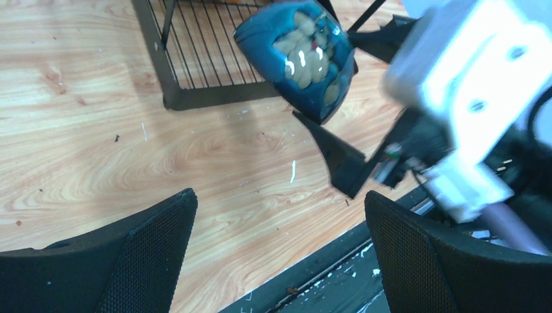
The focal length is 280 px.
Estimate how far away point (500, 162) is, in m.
0.161
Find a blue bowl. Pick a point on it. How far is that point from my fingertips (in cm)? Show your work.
Where the fingertips would meet: at (279, 194), depth ≈ 14.9 cm
Blue bowl: at (292, 40), depth ≈ 21.3 cm
Ahead = object depth - fingertip depth = 21.3 - 14.9 = 6.4 cm
Right of the fingertips ≈ 1.0 cm
Down from the fingertips ≈ -10.8 cm
Distance = √(ahead² + right² + down²) = √(6.4² + 1.0² + (-10.8)²) = 12.6 cm
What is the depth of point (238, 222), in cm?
33.5
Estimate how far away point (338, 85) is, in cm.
23.4
